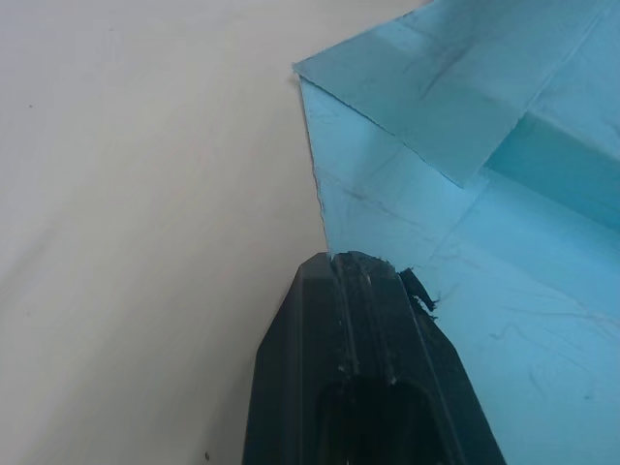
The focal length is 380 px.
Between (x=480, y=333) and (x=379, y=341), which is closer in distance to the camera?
(x=379, y=341)

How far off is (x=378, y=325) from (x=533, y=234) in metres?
0.06

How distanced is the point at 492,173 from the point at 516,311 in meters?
0.04

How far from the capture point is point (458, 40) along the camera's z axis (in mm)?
118

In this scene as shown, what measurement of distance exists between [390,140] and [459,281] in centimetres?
4.4

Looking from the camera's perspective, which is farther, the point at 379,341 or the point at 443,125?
the point at 443,125

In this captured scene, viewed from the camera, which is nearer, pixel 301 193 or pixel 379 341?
pixel 379 341

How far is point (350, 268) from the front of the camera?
0.246ft

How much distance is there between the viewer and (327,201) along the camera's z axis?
104 mm

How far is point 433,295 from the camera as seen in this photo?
0.09 m

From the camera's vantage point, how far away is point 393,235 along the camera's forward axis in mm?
100

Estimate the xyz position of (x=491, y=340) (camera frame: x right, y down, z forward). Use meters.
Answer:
(0.043, 0.026, 0.090)

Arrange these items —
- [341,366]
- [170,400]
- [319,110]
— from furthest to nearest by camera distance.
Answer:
[319,110], [170,400], [341,366]

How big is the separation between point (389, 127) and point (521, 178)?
0.131ft

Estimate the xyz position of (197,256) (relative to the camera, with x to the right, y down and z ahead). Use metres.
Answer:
(-0.030, 0.007, 0.102)

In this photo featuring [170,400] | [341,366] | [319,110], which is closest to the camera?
[341,366]

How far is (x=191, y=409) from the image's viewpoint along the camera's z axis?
8.4 centimetres

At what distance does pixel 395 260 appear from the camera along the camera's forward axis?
0.318ft

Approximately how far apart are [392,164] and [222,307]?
0.198ft

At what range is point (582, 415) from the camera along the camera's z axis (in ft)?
0.27

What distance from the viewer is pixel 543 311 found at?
0.09m

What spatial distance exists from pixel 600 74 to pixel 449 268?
0.07m

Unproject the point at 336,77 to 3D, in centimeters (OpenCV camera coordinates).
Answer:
(0.8, -4.9, 12.1)
